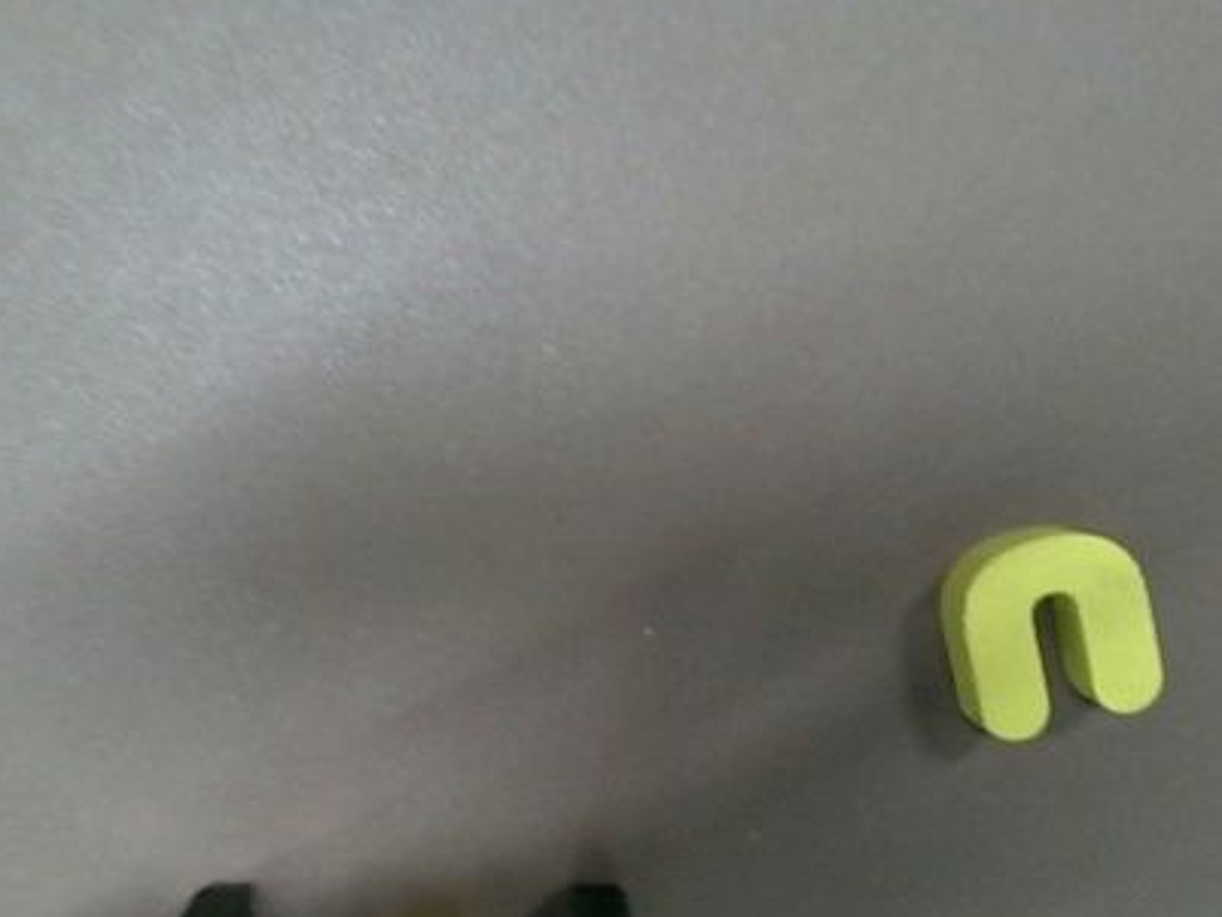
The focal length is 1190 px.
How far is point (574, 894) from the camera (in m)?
0.152
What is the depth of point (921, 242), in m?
0.145
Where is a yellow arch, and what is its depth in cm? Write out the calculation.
Location: (1055, 629)
Opposite edges: (945, 654), (1149, 603)
Size in the image = √((1149 − 945)² + (654 − 603)²) = 210 px
Physical size ≈ 2.5 cm
Depth = focal length × physical size / size in the image = 1190 × 2.5 / 210 = 14.2 cm
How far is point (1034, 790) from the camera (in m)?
0.152
